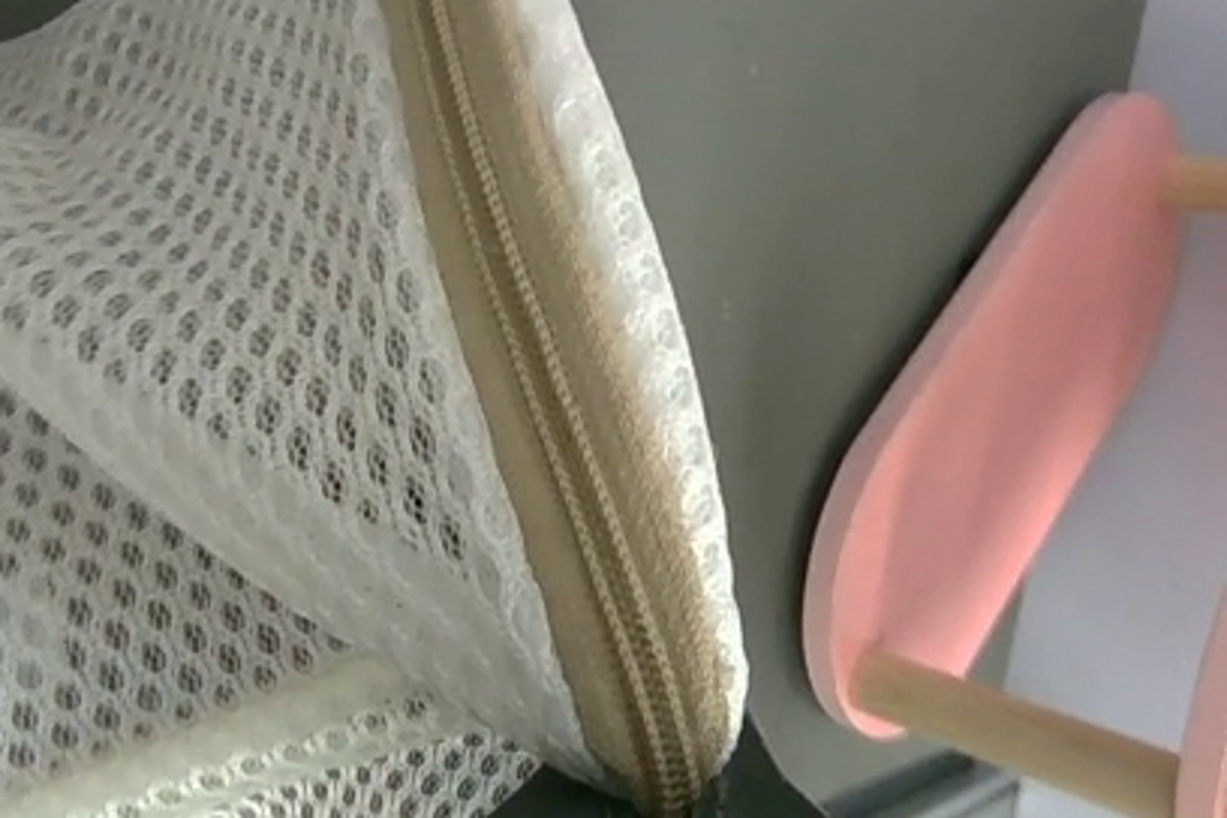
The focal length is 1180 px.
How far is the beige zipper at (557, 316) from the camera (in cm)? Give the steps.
True size ≈ 1.3 cm
Edges: (465, 344), (609, 301)
Size in pixels = √((609 − 465)² + (344 − 301)²) = 150 px
Distance = focal length × true size / size in pixels = 1180 × 1.3 / 150 = 10.2 cm
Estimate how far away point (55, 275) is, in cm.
13.0
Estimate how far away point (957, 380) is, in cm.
54.3
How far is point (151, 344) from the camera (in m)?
0.122
